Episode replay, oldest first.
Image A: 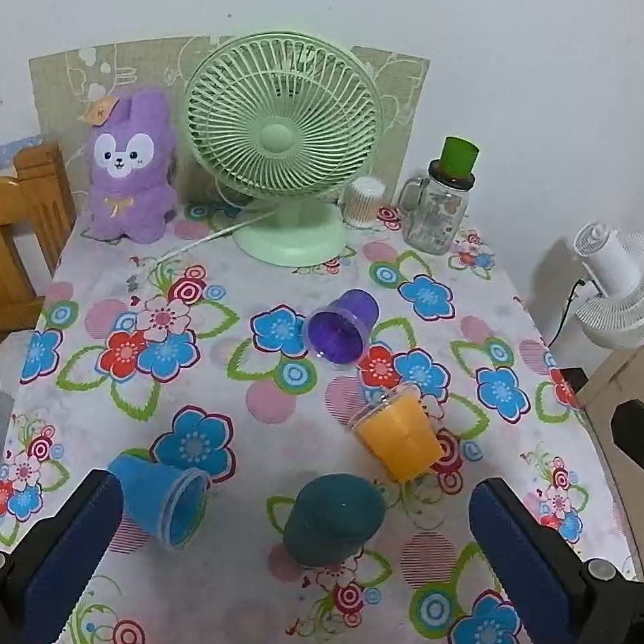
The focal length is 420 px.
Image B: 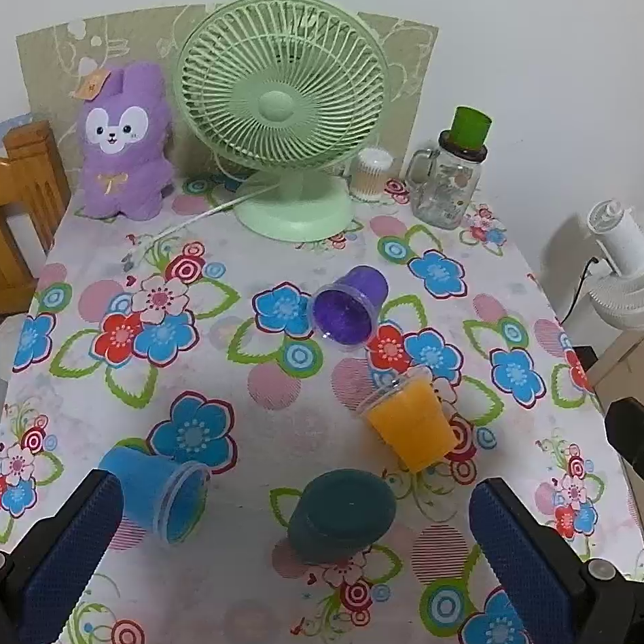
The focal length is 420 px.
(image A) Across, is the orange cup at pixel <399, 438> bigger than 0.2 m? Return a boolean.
False
